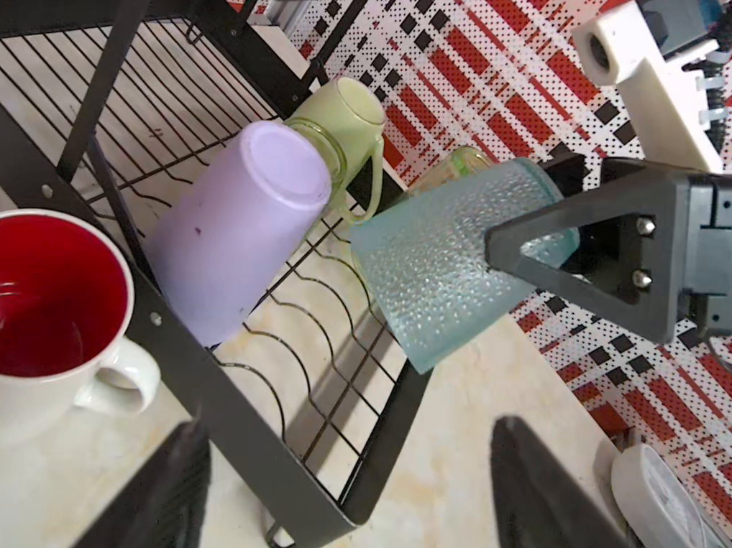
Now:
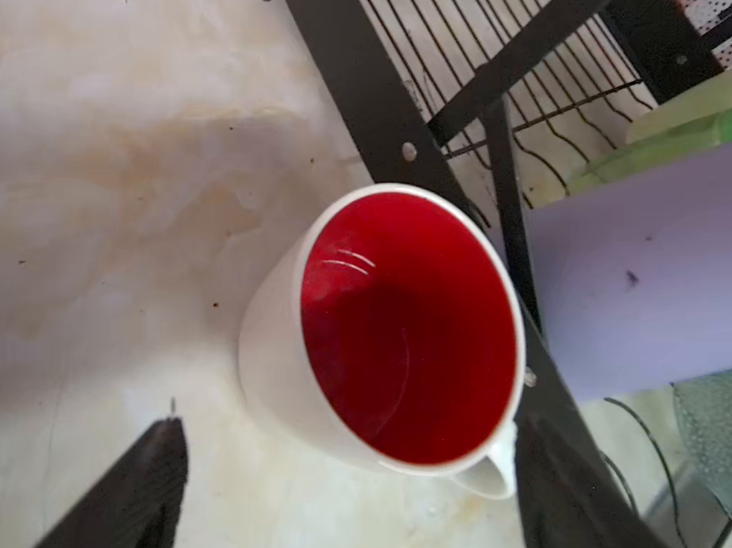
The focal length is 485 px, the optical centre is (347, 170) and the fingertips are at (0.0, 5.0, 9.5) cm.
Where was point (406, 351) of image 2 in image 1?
[76, 333]
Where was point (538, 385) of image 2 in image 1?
[163, 322]
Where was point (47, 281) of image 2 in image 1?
out of view
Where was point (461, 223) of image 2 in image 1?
[70, 222]
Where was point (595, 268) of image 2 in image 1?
[180, 232]
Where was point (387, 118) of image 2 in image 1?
[27, 173]
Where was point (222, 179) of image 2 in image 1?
out of view
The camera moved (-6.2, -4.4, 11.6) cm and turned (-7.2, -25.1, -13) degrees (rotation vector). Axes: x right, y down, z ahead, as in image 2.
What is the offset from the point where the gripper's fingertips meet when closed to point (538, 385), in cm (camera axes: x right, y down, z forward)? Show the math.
Match in image 1: (163, 322)
Lens distortion: small
With the camera's turn undone = (163, 322) rotated by (7.2, 25.1, 13) degrees = (364, 231)
Disparity in x = 364 − 538 = -174 px
Pixels from centre = 364 − 347 = 17 px
Depth = (focal length × move right − pixels from centre × move ahead) / disparity = (485 × (-6.2) − 17 × 11.6) / (-174) = (-3007 − 197.2) / (-174) = -3204.2 / (-174) = 18.4 cm
Right of the camera ≈ 7.3 cm
Down from the camera ≈ 7.6 cm
From the fingertips = (right, down, depth) − fingertips = (7.3, 7.6, 18.4) − (0.0, 5.0, 9.5) = (7.3, 2.6, 8.9) cm
Between the fingers? no
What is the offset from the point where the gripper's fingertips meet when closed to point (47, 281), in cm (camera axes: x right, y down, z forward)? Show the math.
Match in image 1: out of view, so can't triangulate
Depth by eye ≈ 18.8 cm
Right of the camera ≈ -11.7 cm
Down from the camera ≈ 4.1 cm
From the fingertips = (right, down, depth) − fingertips = (-11.7, 4.1, 18.8) − (0.0, 5.0, 9.5) = (-11.7, -0.9, 9.3) cm
Between the fingers? no
